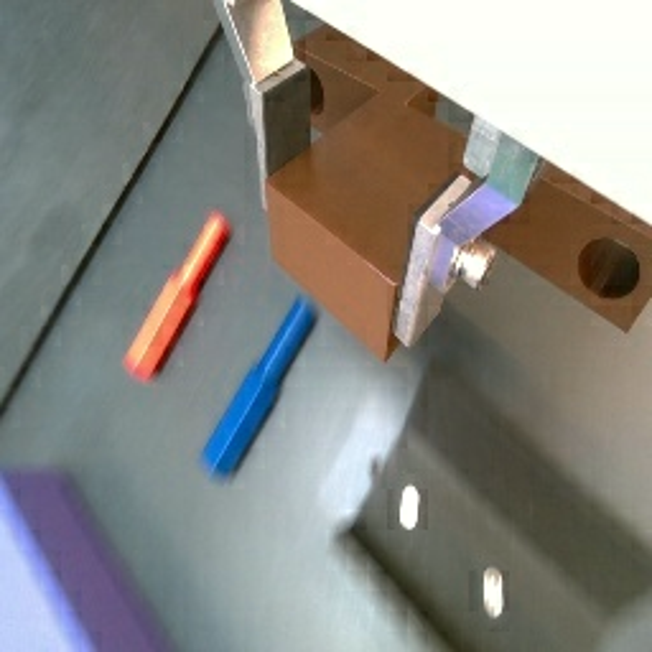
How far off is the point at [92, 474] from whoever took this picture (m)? 0.297 metres
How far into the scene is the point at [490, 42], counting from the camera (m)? 0.063 metres
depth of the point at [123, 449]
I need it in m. 0.293 metres
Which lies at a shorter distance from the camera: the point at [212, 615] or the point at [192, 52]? The point at [212, 615]
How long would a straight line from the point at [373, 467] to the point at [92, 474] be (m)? 0.211 metres
